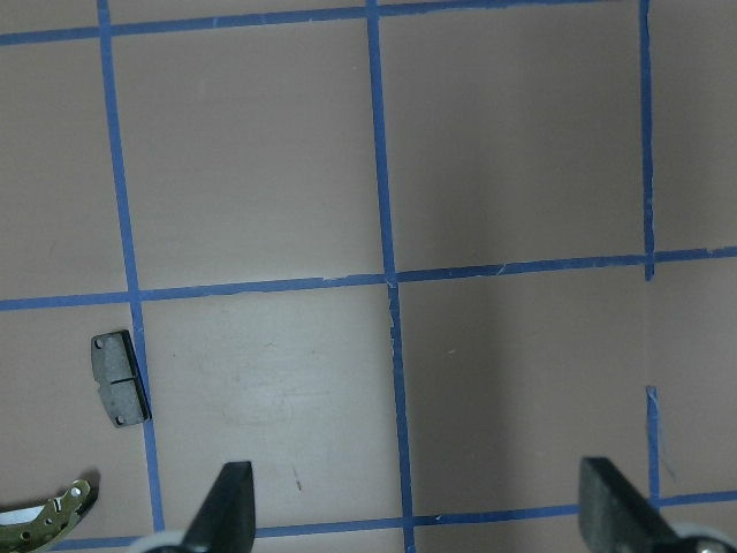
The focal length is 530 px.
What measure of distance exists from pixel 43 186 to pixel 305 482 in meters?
0.368

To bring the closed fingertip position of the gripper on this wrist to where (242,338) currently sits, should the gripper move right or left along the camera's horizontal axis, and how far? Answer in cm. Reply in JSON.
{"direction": "left", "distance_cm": 13.4}

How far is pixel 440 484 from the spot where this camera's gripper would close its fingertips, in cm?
38.6

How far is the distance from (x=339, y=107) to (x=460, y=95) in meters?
0.110

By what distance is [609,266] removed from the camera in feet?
1.636

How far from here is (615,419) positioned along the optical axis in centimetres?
51.2

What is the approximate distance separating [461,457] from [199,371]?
262 mm

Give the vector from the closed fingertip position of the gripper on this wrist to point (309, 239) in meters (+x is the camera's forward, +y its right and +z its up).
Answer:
(0.334, -0.070, 0.094)

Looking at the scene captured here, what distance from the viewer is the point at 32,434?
0.508 meters

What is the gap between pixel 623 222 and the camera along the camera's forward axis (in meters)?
0.495

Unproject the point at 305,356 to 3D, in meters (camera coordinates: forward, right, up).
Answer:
(0.503, -0.062, -0.073)

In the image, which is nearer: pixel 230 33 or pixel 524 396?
pixel 230 33

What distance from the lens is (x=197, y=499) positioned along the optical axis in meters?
0.515

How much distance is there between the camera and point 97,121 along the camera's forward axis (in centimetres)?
48.3

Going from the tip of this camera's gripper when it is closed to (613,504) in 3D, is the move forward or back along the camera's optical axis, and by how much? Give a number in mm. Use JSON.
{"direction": "back", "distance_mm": 36}

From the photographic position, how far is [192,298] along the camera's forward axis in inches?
19.60

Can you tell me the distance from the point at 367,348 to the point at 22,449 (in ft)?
1.132

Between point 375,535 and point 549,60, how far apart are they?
475 mm

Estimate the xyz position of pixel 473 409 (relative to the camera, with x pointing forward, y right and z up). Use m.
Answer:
(0.510, 0.098, -0.125)

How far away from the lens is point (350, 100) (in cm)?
48.3

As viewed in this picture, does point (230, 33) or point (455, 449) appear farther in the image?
point (455, 449)

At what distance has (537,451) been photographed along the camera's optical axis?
0.514m

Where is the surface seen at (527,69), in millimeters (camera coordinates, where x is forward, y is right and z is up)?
(482, 141, 189)

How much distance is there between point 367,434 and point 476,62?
35.9 cm
